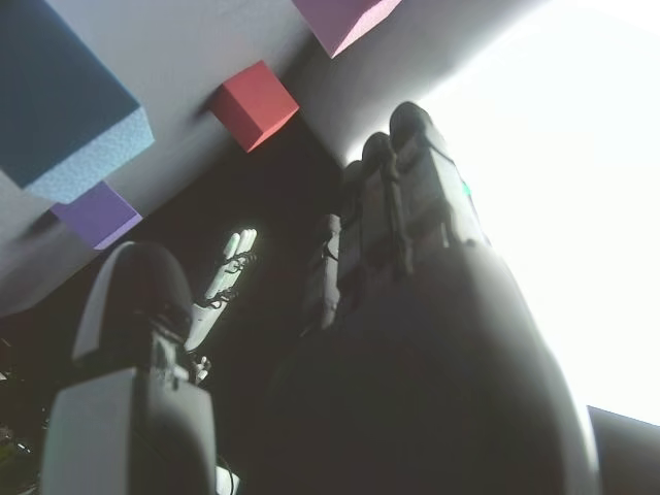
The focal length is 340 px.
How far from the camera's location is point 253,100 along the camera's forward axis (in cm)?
37.0

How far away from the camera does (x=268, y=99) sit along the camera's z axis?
38.0 centimetres

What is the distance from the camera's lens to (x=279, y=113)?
38.7 centimetres
